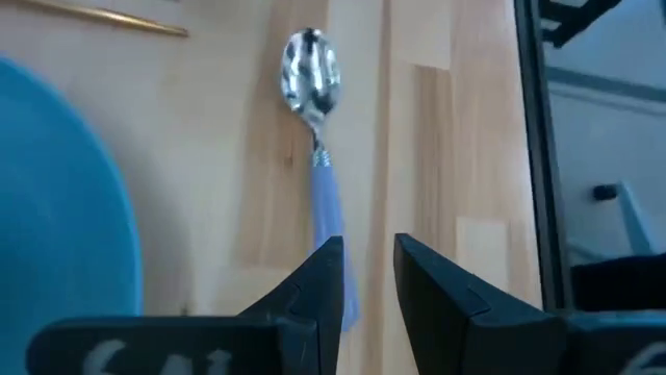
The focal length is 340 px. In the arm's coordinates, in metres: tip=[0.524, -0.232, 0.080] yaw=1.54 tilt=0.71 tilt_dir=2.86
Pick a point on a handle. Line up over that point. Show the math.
Handle: at (331, 208)
Where the gripper would land: (327, 272)
Offset right in the image ≈ 0.001 m
Offset up in the image ≈ 0.032 m
Image right, in the arm's axes = (cos(yaw), sin(yaw)) = (cos(1.54), sin(1.54)) = (0.031, 1.000)
Image up, in the arm's axes = (-sin(yaw), cos(yaw)) = (-1.000, 0.031)
Move = offset right × image right + offset up × image up = 0.001 × (0.031, 1.000) + 0.032 × (-1.000, 0.031) = (-0.032, 0.002) m
New position = tip + move = (0.524, -0.232) + (-0.032, 0.002) = (0.492, -0.230) m
Length of the move = √((-0.032)² + 0.002²) = 0.032 m
Lined up already (within 0.02 m)? 0.032 ≥ 0.02, so no
